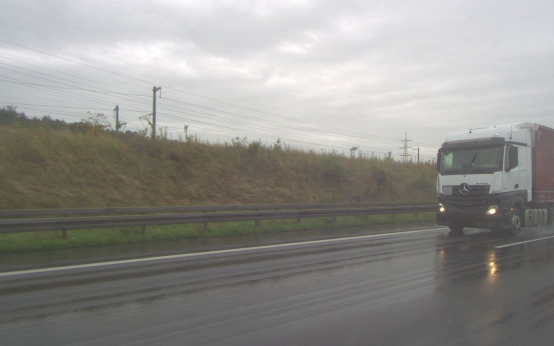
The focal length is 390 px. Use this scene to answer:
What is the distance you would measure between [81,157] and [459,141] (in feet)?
49.4

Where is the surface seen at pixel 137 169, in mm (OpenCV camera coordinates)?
(-6005, -137, 17427)

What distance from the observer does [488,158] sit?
14371mm

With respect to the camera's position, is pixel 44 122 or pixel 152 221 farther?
pixel 44 122

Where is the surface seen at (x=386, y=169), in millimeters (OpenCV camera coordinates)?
(8374, -281, 29004)

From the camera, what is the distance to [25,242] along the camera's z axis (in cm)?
979

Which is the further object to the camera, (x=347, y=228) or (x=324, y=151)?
(x=324, y=151)

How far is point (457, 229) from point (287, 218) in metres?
6.67

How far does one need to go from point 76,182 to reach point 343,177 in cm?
1420

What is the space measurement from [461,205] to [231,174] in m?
11.1

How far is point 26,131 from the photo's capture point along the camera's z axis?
17.8 metres

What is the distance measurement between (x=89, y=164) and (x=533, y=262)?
51.6 feet

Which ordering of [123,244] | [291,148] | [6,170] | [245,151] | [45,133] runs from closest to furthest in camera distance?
1. [123,244]
2. [6,170]
3. [45,133]
4. [245,151]
5. [291,148]

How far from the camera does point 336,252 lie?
901cm

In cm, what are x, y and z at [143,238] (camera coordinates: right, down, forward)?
(-375, 179, 1125)

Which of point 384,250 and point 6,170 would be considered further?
point 6,170

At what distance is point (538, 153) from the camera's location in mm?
13785

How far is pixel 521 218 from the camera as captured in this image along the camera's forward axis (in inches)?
500

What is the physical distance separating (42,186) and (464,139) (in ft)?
48.9

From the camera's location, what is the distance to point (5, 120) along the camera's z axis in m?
18.4

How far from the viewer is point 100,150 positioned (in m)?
18.0

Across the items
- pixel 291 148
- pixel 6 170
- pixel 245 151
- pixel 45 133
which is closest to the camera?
pixel 6 170

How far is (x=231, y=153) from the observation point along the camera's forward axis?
882 inches
